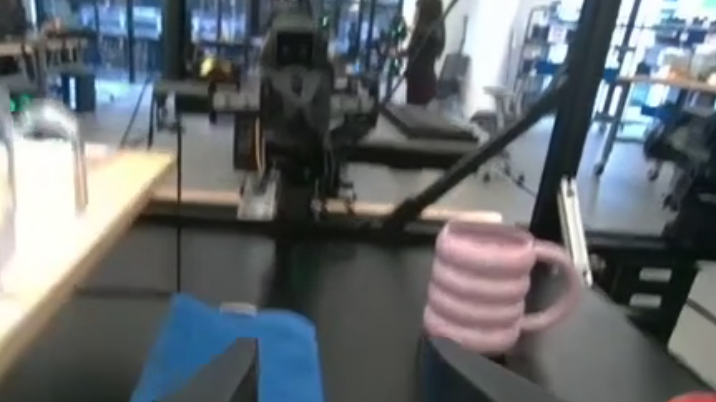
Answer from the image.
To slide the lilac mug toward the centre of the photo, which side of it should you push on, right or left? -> right
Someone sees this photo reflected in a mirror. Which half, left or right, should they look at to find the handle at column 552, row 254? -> left
